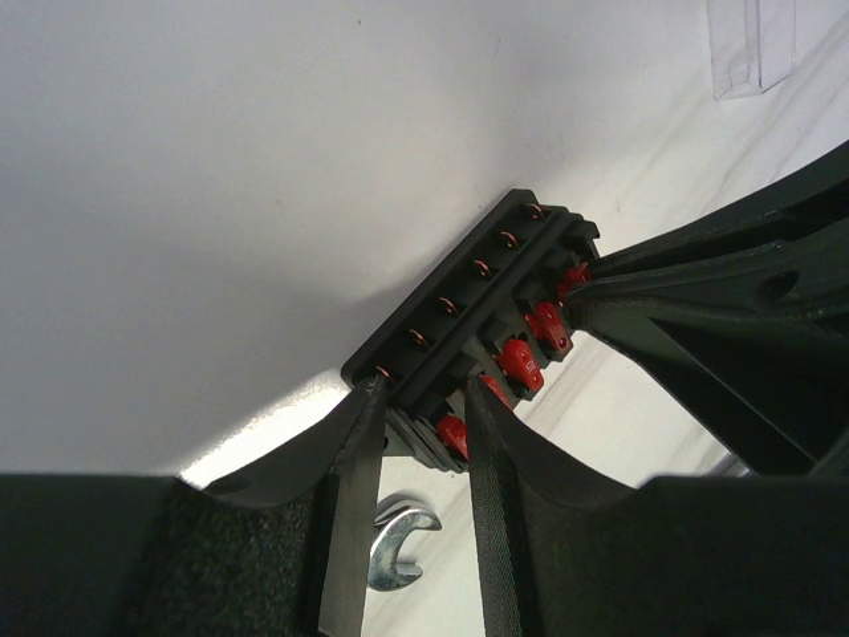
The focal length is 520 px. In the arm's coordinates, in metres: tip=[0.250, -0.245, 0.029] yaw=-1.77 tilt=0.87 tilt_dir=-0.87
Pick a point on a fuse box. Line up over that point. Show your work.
Fuse box: pixel (464, 312)
Spot straight below the gripper: (402, 383)
Gap right in the picture ≈ 0.022 m
Gap up in the picture ≈ 0.019 m
Picture right, in the arm's axes = (cos(yaw), sin(yaw)) = (cos(-1.77), sin(-1.77)) = (-0.198, -0.980)
Picture up, in the arm's axes = (-sin(yaw), cos(yaw)) = (0.980, -0.198)
Move = gap right · picture right + gap up · picture up = 0.022 · (-0.198, -0.980) + 0.019 · (0.980, -0.198) = (0.014, -0.025) m
Target = tip + move = (0.250, -0.245) + (0.014, -0.025) = (0.264, -0.270) m
Length of the move = √(0.014² + (-0.025)²) = 0.029 m
Lined up already (within 0.02 m)? 0.029 ≥ 0.02, so no
